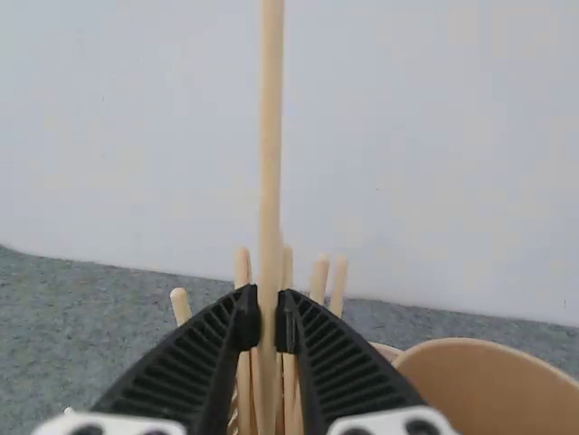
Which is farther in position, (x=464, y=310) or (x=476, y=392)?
(x=464, y=310)

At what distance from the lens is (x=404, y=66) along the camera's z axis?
1.085ft

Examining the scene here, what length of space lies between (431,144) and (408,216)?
0.240 ft

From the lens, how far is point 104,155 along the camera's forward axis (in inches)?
15.07

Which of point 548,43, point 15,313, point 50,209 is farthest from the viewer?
point 50,209

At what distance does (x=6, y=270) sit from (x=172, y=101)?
24.0 centimetres

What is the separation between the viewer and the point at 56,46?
1.109 feet

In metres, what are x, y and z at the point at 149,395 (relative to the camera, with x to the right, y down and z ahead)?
(-0.029, 0.035, 0.080)

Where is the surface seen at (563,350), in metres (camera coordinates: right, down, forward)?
(0.266, 0.133, 0.411)

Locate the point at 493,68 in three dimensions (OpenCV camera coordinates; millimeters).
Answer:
(156, -120, 328)

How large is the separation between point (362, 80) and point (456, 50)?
76mm

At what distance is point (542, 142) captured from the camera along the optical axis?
0.355 metres

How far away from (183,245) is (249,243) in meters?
0.070

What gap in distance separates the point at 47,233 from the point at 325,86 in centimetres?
32.4

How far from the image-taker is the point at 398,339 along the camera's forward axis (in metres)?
0.394

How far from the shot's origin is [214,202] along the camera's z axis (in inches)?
15.77

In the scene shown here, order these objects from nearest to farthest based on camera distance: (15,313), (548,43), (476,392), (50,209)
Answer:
(476,392) → (548,43) → (15,313) → (50,209)

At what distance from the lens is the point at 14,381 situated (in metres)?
0.305

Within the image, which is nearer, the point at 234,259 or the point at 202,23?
the point at 202,23

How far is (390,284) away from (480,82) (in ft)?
0.704

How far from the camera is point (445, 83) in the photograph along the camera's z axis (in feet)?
1.101

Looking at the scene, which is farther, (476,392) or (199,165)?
(199,165)

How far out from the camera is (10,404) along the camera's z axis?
289mm
